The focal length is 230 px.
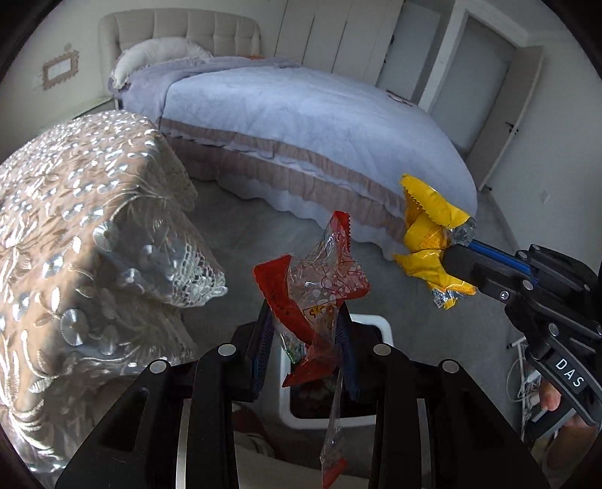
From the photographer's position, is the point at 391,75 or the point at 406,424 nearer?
the point at 406,424

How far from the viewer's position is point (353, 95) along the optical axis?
3.133ft

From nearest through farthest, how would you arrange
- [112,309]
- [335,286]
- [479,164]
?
[335,286] < [112,309] < [479,164]

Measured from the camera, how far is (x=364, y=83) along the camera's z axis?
1695 millimetres

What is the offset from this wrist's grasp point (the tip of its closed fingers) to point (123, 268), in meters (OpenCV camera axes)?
(-0.140, -0.022, 0.011)

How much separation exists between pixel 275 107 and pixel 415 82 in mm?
3863

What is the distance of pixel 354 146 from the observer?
0.68 metres

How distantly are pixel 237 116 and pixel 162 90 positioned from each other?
0.46m

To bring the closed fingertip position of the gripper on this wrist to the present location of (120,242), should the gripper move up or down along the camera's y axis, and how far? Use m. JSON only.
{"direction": "up", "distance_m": 0.042}

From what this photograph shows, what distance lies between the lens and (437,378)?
2.39 inches

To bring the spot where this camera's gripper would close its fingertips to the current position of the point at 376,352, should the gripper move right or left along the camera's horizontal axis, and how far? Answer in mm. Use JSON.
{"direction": "right", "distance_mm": 27}

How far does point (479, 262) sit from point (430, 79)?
10.817 feet

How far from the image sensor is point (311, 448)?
1.491 feet

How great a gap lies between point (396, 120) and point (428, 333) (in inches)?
32.94

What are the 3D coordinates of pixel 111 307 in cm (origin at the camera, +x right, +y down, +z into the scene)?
(-14.4, 4.2, 12.8)

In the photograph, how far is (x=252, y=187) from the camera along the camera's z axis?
0.95m

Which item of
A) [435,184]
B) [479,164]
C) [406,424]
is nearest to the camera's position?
[406,424]

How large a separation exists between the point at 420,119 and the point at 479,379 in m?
1.35

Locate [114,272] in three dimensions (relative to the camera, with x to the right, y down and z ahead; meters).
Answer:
(-0.142, 0.016, 0.133)

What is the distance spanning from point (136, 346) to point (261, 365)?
0.16 m

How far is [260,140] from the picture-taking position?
0.77 meters

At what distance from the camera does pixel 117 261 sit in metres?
0.13

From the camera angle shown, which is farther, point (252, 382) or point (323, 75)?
point (323, 75)

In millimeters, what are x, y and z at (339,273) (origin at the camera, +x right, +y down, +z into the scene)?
(17, 10, 108)

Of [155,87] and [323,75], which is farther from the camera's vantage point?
[323,75]

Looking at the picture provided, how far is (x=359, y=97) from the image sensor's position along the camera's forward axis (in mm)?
944

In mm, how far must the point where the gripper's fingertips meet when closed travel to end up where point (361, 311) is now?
682
